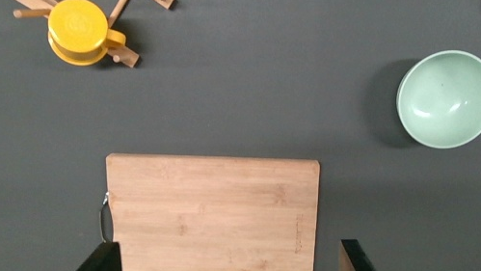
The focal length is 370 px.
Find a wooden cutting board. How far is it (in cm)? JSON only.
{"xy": [208, 226], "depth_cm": 59.5}
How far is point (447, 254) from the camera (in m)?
0.608
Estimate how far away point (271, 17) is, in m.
0.543
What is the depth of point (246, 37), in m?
0.549
